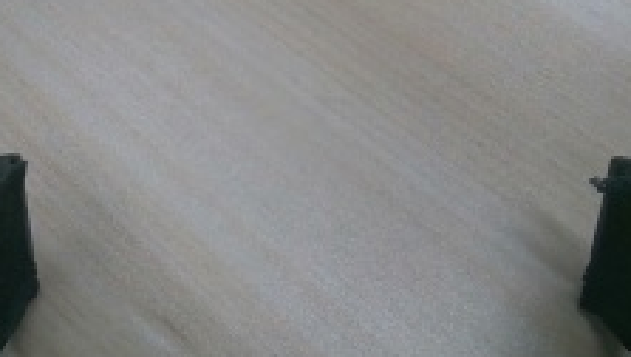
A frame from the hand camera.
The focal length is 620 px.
pixel (125, 66) observed depth = 11.5 cm
pixel (420, 43) observed depth = 12.3 cm
pixel (253, 46) observed depth = 11.9 cm
